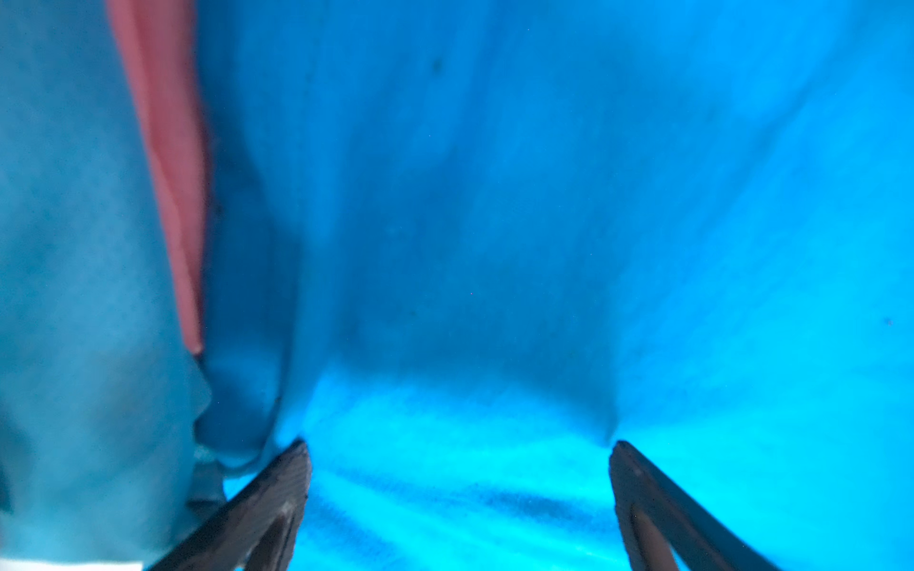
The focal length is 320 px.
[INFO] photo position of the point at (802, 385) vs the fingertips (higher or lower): higher
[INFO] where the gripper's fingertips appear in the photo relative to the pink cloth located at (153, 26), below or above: below
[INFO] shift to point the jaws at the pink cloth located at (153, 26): left: 5.0 centimetres and up: 9.9 centimetres
